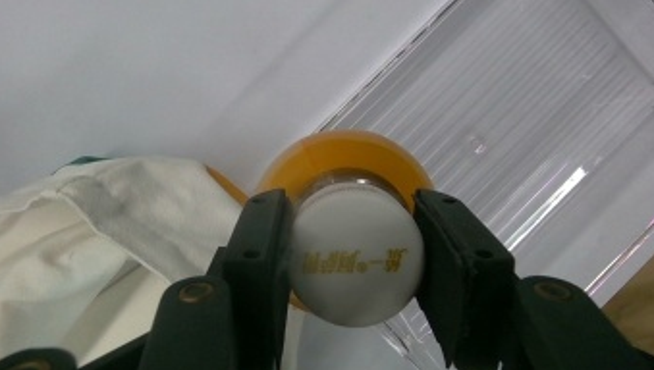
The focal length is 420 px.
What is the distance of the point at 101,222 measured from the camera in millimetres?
153

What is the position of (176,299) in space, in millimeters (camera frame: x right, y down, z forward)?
(-25, 19, 67)

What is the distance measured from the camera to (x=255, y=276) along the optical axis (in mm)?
73

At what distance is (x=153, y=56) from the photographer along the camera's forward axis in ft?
0.857

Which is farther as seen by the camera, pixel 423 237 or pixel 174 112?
pixel 174 112

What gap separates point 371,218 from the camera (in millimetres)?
90

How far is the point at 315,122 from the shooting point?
0.901ft

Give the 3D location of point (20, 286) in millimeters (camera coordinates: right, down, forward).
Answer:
(-135, 45, 177)

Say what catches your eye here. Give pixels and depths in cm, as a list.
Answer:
- white cap [355,255]: 9.1 cm

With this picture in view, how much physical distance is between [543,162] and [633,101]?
79 mm

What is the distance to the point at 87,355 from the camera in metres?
0.259

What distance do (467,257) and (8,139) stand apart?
28.8 cm

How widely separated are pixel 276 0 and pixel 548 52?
18.6 centimetres

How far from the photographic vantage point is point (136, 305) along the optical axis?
0.862 ft

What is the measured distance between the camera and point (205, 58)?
0.265 metres

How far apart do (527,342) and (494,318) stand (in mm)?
12

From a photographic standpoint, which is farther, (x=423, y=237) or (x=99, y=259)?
(x=99, y=259)

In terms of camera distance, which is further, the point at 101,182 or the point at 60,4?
the point at 60,4
